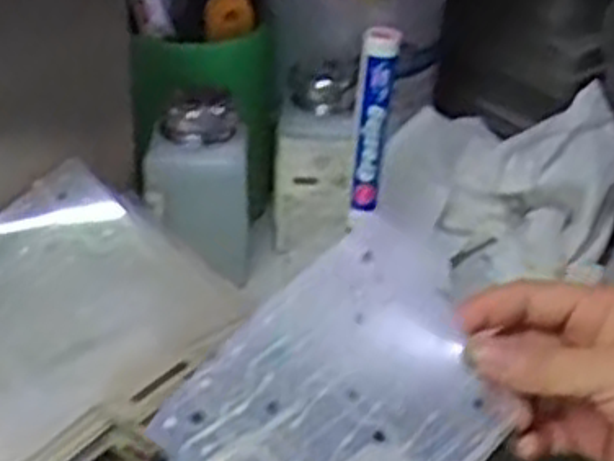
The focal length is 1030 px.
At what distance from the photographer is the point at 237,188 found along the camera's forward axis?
1.806ft

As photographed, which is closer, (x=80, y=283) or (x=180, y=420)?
(x=180, y=420)

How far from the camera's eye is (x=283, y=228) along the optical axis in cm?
58.9

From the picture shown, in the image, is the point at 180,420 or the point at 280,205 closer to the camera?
the point at 180,420

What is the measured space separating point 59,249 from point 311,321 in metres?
0.154

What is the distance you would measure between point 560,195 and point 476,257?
0.198 feet

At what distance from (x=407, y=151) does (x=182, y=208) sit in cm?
13.1

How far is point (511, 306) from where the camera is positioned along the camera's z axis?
0.429 meters

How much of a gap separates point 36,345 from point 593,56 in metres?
0.384

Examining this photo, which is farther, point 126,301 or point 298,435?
point 126,301

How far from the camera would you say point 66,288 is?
0.474 m

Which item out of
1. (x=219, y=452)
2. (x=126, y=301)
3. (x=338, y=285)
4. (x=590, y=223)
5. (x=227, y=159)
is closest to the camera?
(x=219, y=452)

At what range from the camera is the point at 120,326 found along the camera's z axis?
46.3 centimetres

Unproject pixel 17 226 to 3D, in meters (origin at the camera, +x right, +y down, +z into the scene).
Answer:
(-0.136, -0.002, 0.489)

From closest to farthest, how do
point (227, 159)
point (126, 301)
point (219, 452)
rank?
point (219, 452)
point (126, 301)
point (227, 159)

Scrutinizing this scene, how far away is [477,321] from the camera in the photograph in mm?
431

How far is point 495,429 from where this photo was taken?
1.320 feet

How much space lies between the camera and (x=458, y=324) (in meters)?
0.428

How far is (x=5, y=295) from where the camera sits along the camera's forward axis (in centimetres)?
46.6

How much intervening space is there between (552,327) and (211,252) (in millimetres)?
196

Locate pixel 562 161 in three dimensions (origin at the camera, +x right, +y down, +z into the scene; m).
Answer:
(0.143, -0.039, 0.575)

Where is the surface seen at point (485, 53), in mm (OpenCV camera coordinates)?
(120, -119, 693)
